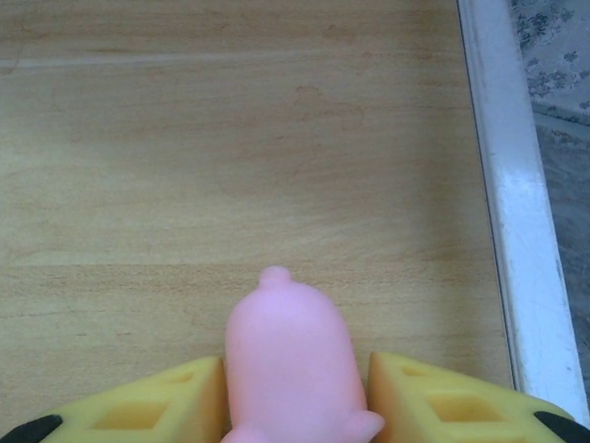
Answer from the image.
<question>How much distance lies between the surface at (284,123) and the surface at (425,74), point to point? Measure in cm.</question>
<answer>4.8 centimeters or so.</answer>
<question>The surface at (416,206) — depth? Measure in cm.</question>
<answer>About 11.3 centimeters.</answer>
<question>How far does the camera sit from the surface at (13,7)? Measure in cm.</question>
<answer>Somewhere near 13.8 centimeters.</answer>
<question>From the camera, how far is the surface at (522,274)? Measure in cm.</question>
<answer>It's 8.5 centimeters away.</answer>
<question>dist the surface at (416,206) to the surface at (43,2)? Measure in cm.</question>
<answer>That's roughly 14.8 centimeters.</answer>
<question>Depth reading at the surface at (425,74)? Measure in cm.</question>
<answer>12.6 centimeters, roughly.</answer>
